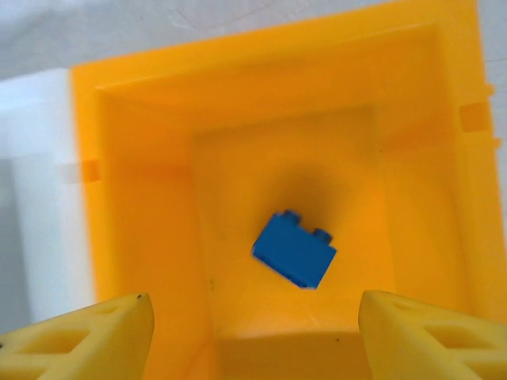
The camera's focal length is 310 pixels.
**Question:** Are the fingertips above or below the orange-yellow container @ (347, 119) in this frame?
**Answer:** below

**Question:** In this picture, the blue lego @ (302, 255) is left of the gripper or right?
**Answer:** right

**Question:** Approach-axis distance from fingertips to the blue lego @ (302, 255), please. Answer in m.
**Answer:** 0.038

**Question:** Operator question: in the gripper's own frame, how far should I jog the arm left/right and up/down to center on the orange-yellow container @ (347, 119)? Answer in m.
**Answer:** right 0.047 / up 0.036

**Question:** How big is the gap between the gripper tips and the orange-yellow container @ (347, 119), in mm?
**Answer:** 107

